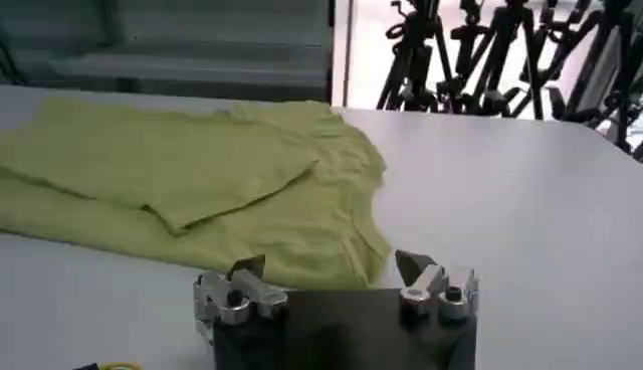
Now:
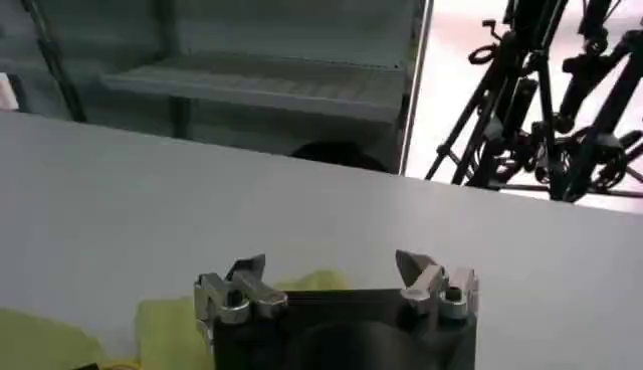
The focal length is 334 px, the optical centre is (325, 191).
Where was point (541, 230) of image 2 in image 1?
[404, 126]
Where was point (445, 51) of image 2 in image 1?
[367, 30]
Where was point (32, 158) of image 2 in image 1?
[24, 112]
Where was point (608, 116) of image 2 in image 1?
[491, 75]
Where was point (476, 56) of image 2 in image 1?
[392, 33]
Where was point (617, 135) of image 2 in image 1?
[501, 90]
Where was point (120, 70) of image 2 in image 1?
[68, 58]
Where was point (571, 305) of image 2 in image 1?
[409, 154]
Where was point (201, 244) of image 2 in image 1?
[177, 145]
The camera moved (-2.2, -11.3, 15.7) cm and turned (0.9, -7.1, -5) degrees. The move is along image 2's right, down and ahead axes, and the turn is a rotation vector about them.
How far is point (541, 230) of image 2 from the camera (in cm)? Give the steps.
Same point in image 1: (404, 126)
Lens distortion: small
Corrected for the turn = (404, 126) rotated by (-0.9, 7.1, 5) degrees = (454, 138)
Disparity in y = 138 - 230 = -92 px
Pixels from centre = 138 - 191 = -53 px
Depth = (focal length * move down - pixels from centre * move ahead) / disparity = (334 * (-11.3) - (-53) * 15.7) / (-92) = (-3774.2 - (-832.1)) / (-92) = -2942.1 / (-92) = 32.0 cm
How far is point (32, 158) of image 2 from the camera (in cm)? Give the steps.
Same point in image 1: (24, 112)
Lens distortion: small
Corrected for the turn = (24, 112) rotated by (-0.9, 7.1, 5) degrees = (99, 103)
Disparity in x = 99 - 32 = 67 px
Pixels from centre = 99 - 325 = -226 px
Depth = (focal length * move right - pixels from centre * move ahead) / disparity = (334 * (-2.2) - (-226) * 15.7) / 67 = (-734.8 - (-3548.2)) / 67 = 2813.4 / 67 = 42.0 cm
